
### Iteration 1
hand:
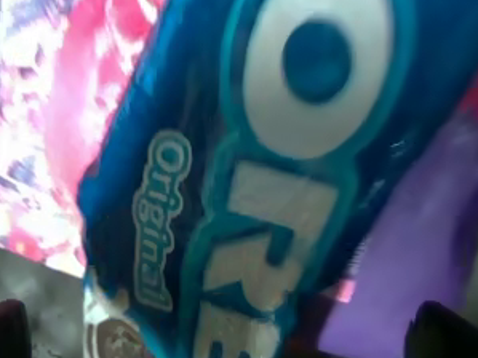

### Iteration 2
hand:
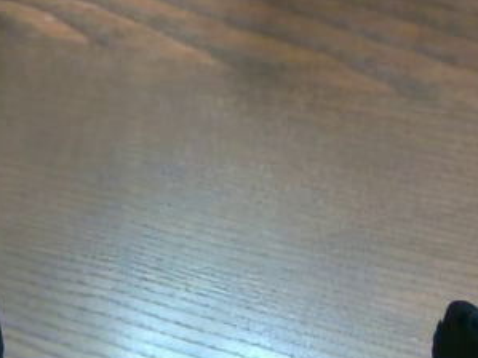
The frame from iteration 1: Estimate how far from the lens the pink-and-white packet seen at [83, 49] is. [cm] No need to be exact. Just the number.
11

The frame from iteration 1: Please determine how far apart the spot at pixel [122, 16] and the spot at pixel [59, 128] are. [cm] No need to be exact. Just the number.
3

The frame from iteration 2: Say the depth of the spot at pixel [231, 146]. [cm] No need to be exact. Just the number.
27

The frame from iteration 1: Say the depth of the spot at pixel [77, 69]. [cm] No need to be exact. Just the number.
11

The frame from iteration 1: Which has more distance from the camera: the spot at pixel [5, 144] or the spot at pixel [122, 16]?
spot at pixel [5, 144]

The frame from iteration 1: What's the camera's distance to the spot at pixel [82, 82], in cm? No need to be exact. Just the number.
11

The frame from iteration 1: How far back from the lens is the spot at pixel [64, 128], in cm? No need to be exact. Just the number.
12

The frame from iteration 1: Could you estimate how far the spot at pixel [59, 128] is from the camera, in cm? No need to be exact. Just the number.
12

